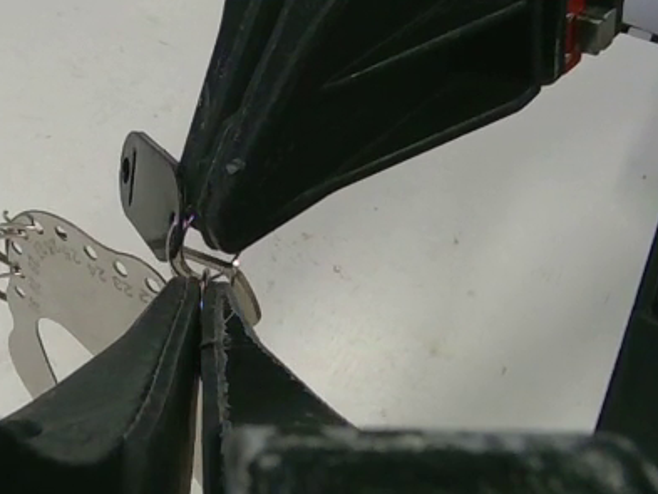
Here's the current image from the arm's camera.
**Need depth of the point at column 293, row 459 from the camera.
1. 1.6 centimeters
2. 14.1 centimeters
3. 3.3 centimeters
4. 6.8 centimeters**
3

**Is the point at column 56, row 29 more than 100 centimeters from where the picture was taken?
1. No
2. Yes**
1

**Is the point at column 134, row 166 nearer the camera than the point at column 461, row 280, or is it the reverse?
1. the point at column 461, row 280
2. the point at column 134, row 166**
2

